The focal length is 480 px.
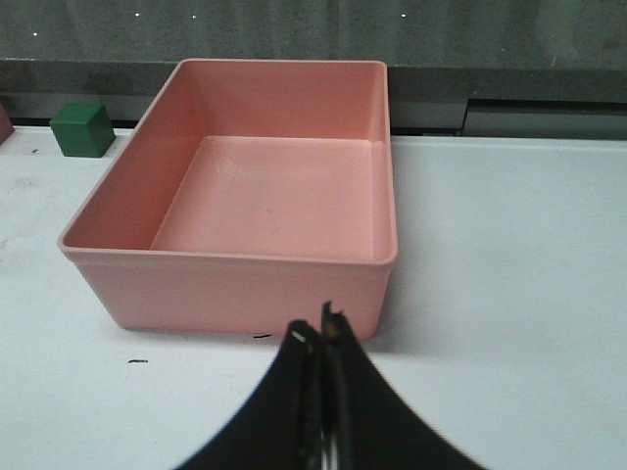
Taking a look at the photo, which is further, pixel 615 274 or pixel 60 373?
pixel 615 274

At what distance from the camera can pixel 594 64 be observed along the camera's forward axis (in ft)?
1.823

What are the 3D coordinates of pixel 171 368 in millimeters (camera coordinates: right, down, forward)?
(-110, 115, 385)

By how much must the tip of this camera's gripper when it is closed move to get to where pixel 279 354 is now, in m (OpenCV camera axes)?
(-0.009, -0.006, -0.023)

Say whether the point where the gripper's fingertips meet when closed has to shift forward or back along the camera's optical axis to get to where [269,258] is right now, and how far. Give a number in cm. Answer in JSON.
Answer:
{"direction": "forward", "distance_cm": 21.3}

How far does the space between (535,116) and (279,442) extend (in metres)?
0.628

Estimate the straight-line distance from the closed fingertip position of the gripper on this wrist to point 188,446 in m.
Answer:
0.271

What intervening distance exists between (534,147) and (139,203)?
1.534 ft

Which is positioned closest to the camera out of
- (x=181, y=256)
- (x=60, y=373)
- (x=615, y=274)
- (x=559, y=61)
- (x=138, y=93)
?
(x=181, y=256)

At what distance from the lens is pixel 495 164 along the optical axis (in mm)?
578

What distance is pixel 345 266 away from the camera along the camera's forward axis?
328mm

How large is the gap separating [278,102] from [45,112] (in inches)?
12.74

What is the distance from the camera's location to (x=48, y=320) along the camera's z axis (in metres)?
0.424

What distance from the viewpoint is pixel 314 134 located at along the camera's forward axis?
619 mm

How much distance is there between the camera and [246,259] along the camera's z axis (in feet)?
1.086

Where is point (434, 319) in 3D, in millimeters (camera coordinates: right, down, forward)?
(106, 82, 414)

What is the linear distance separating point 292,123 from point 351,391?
0.554 m

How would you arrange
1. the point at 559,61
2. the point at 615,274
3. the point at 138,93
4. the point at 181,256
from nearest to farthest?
the point at 181,256
the point at 615,274
the point at 559,61
the point at 138,93

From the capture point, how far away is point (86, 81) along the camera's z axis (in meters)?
0.615

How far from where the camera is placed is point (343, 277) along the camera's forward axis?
1.107 ft

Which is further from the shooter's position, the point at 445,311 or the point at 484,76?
the point at 484,76

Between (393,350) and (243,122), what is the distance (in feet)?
1.167

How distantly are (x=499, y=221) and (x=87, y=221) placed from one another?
0.390 meters

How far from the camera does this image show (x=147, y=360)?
0.391 m

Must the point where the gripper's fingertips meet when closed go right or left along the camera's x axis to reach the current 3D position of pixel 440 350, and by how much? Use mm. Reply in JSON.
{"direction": "right", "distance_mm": 102}

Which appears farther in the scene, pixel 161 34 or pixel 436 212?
pixel 161 34

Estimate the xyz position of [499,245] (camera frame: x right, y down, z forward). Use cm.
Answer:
(18.6, 2.1, 47.8)
